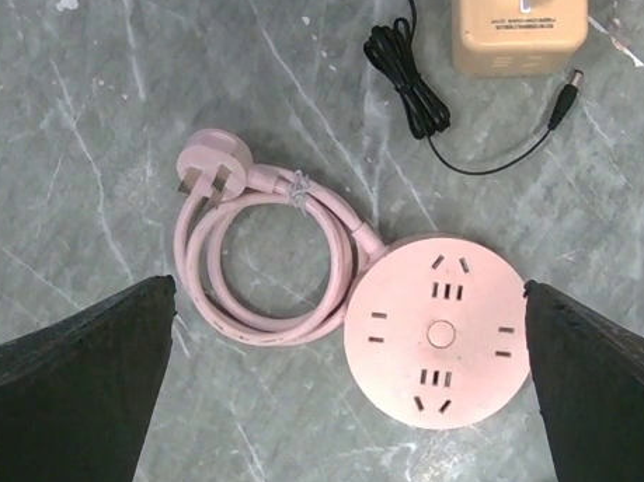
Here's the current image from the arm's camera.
Looking at this photo, would you say the point at column 41, row 248 is nearer to the camera than the point at column 115, row 328?
no
Could you estimate how far the point at column 31, row 280 is from the camera? I need it in inches.
14.7 inches
From this vantage point, how far off is the point at column 375, row 108? I need it in inches.
13.1 inches
What distance separates the point at column 372, row 135 from the camera? I need it in inches.
13.1 inches
